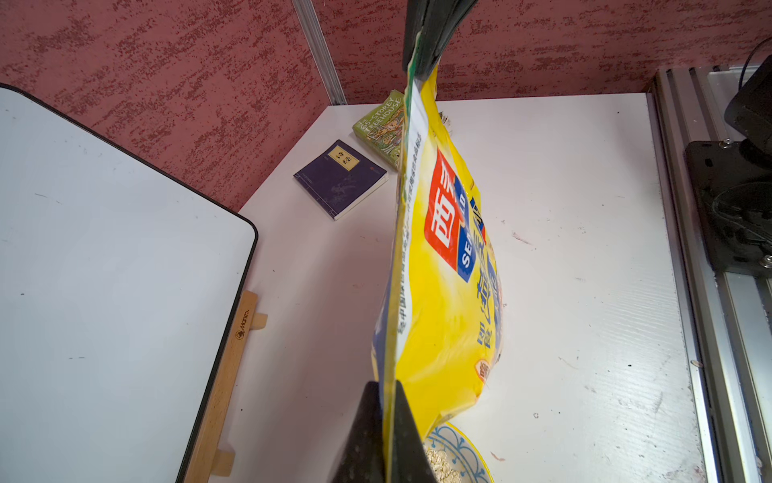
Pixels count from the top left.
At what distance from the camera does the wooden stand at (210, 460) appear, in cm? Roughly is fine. 26 centimeters
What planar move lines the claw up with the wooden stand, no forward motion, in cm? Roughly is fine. Left by 17 centimeters, down by 21 centimeters
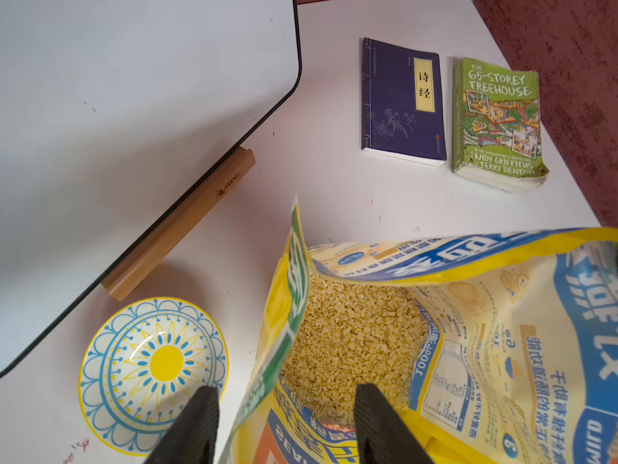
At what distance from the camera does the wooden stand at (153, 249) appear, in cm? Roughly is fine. 28 centimeters
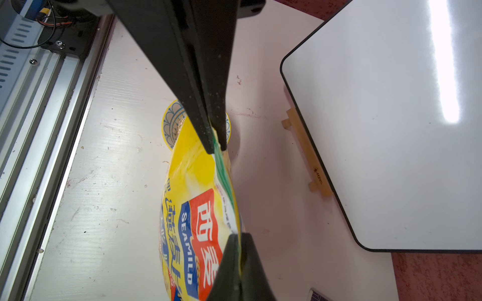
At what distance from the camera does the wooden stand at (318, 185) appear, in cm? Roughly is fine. 36 centimeters
